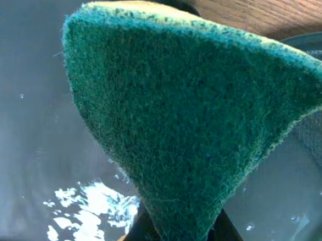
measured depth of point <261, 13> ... 0.265 meters.
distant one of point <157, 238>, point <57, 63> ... Point <57, 63>.
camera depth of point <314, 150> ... 0.280 meters.
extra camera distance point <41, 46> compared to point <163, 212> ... 0.186 meters.
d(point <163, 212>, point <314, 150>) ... 0.268 meters.
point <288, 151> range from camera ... 0.278 meters.
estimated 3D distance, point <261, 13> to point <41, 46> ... 0.212 meters.
